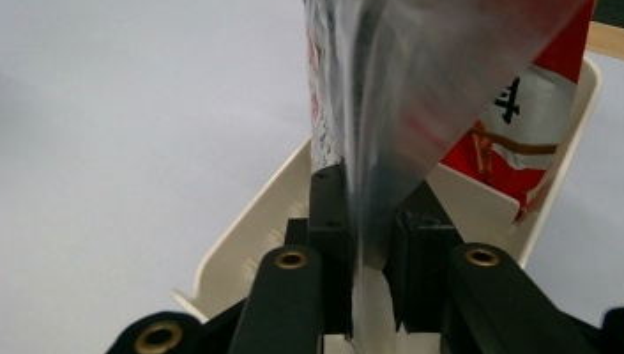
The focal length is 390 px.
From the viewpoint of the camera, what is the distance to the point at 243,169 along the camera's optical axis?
1.032 ft

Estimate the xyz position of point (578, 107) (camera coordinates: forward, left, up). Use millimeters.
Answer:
(206, -150, 39)

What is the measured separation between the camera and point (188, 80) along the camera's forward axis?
381 millimetres

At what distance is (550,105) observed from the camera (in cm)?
15.7

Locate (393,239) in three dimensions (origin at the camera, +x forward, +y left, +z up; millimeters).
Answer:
(85, -18, -14)

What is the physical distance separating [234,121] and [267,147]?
0.046m

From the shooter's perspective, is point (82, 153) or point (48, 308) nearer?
point (48, 308)

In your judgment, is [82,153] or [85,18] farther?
[85,18]

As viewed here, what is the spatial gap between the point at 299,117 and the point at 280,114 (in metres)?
0.019

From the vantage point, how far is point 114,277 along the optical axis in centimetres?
27.7

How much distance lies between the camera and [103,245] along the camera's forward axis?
292mm

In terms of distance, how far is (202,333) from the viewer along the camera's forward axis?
59 mm

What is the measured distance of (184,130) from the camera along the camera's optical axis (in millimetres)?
346

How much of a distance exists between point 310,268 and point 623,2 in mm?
1878

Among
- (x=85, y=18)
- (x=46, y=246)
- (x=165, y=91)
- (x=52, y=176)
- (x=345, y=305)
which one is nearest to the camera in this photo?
(x=345, y=305)

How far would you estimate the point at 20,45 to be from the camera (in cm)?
44.2

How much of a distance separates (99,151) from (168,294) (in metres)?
0.156
